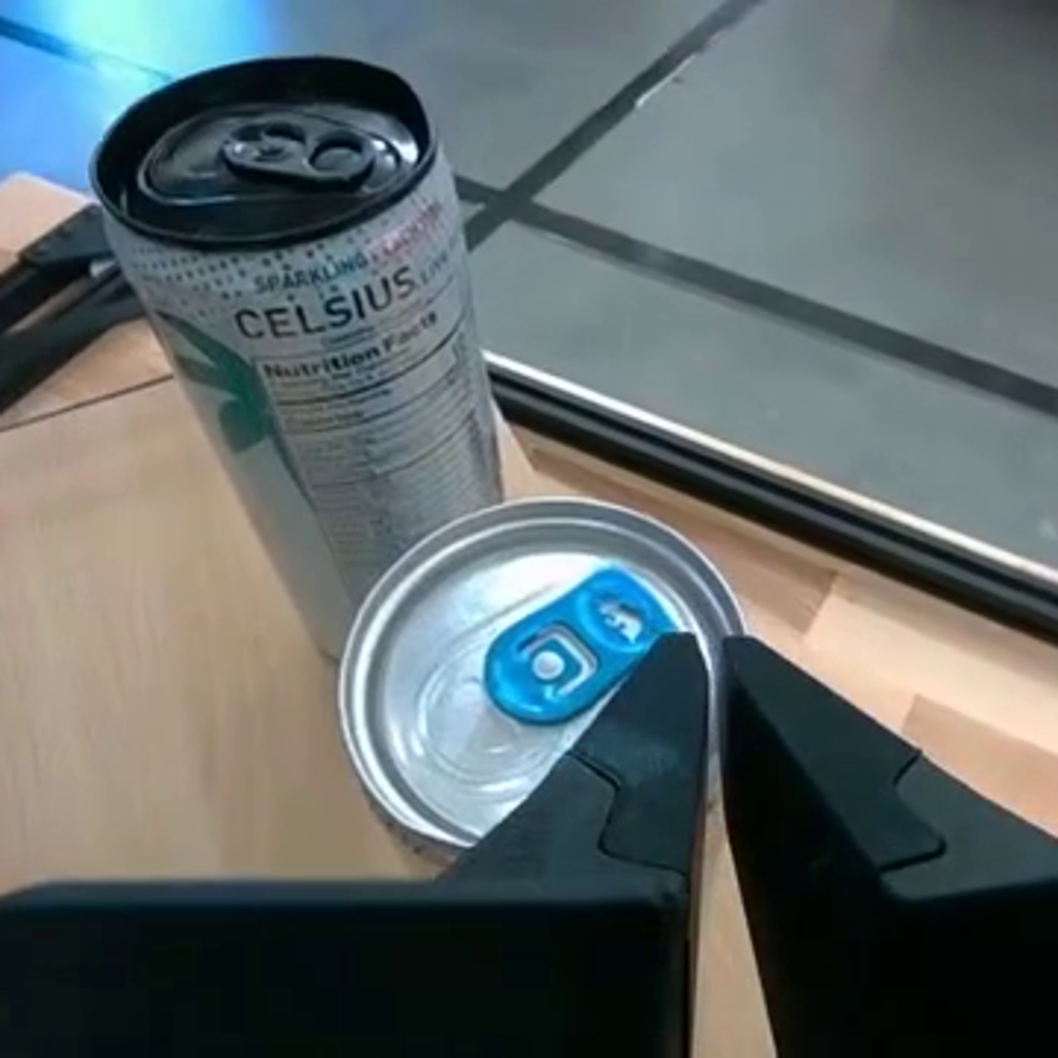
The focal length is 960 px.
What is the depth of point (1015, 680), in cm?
42.6
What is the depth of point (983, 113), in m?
2.232
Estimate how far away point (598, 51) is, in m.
2.436
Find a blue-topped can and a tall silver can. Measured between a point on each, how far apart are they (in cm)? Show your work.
Blue-topped can: at (515, 615), depth ≈ 12.3 cm
Tall silver can: at (274, 180), depth ≈ 14.8 cm
Gap across the image ≈ 7.7 cm
Depth gap = 14.8 - 12.3 = 2.5 cm
Total distance = √(gap across the image² + depth gap²) = √(7.7² + 2.5²) = 8.1 cm
